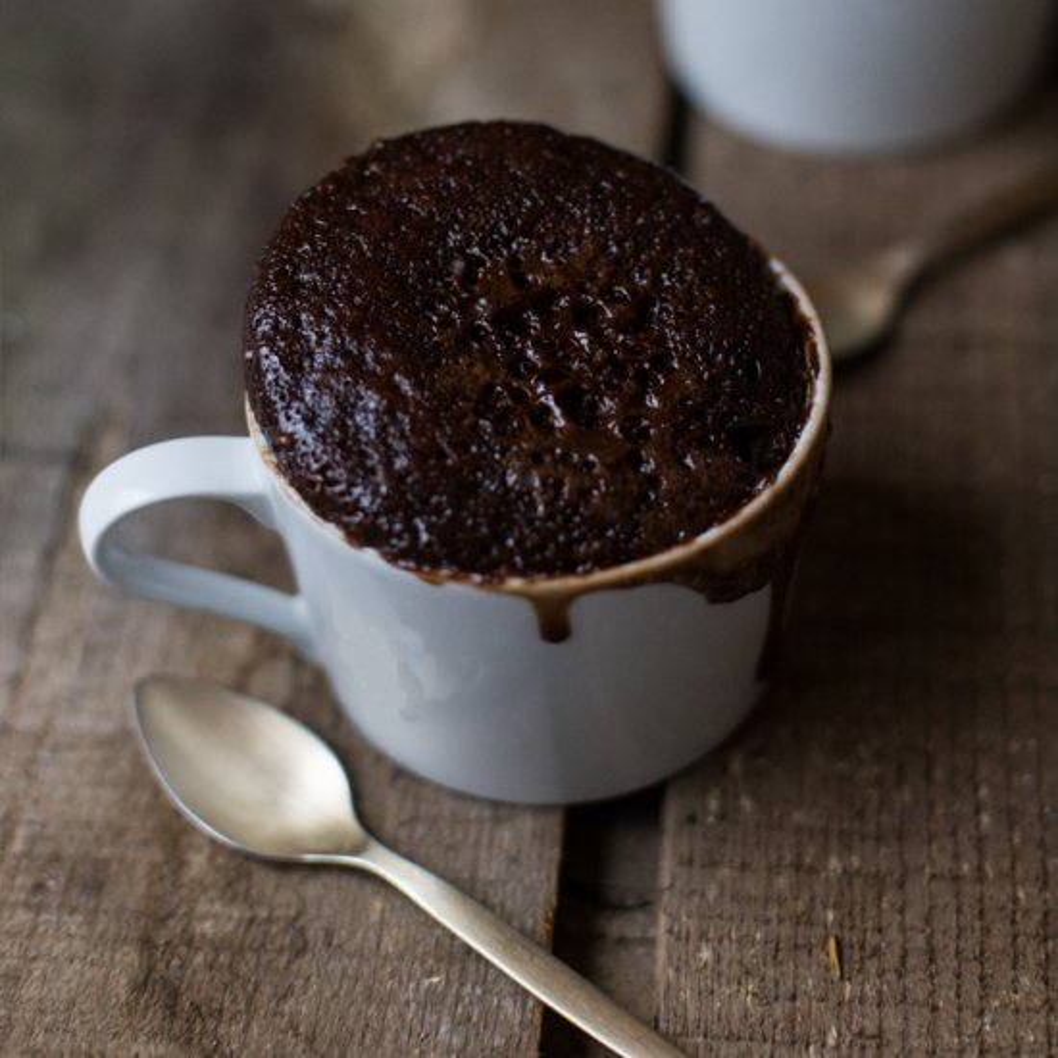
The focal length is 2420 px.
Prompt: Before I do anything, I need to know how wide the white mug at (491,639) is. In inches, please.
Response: 3.5 in

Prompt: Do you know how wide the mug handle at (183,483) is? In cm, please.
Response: 2.8 cm

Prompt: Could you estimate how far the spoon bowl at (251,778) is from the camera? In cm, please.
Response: 37.8 cm

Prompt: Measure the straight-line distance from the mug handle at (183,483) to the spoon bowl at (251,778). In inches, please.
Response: 2.0 in

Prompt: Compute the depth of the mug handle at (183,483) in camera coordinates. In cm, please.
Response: 35.7 cm

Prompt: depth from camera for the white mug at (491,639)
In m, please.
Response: 0.343 m

